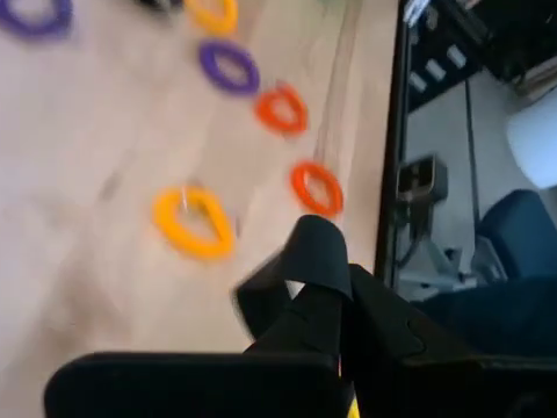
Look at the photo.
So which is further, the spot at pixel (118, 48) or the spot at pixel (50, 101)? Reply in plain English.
Comparing how far the spot at pixel (118, 48) and the spot at pixel (50, 101) are from the camera, the farther is the spot at pixel (118, 48).
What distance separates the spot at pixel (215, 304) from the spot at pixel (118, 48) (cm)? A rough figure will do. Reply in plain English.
A straight line from the spot at pixel (215, 304) to the spot at pixel (118, 48) would be 18 cm long.
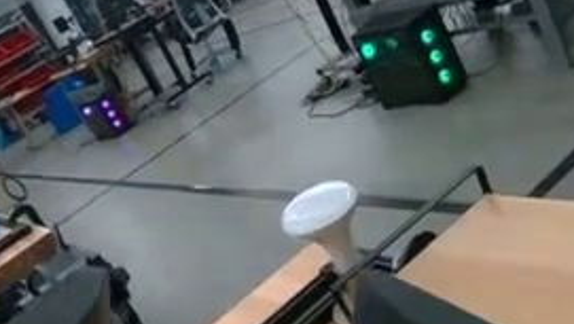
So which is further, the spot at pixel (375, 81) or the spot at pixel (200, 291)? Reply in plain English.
Comparing how far the spot at pixel (375, 81) and the spot at pixel (200, 291) are from the camera, the farther is the spot at pixel (375, 81).
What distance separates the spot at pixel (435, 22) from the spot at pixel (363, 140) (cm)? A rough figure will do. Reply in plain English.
A straight line from the spot at pixel (435, 22) to the spot at pixel (363, 140) would be 68 cm long.
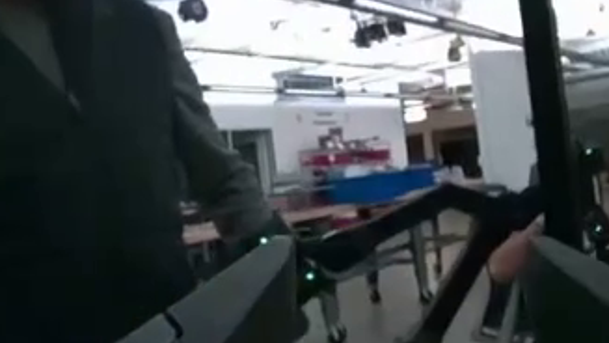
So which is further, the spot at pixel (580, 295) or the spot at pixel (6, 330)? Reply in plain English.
Comparing how far the spot at pixel (580, 295) and the spot at pixel (6, 330) are from the camera, the farther is the spot at pixel (6, 330).
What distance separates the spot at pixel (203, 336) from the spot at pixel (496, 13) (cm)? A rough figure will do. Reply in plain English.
A straight line from the spot at pixel (203, 336) to the spot at pixel (496, 13) would be 539 cm long.
